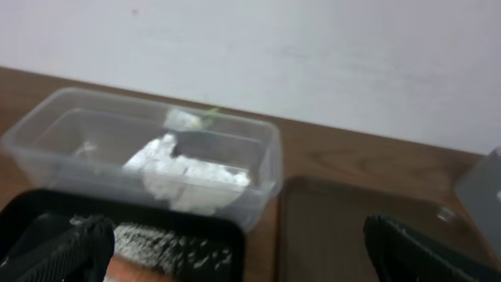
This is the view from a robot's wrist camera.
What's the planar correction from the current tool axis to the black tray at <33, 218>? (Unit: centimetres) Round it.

25 to the left, 17 down

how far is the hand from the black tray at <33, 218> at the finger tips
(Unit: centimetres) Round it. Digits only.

35

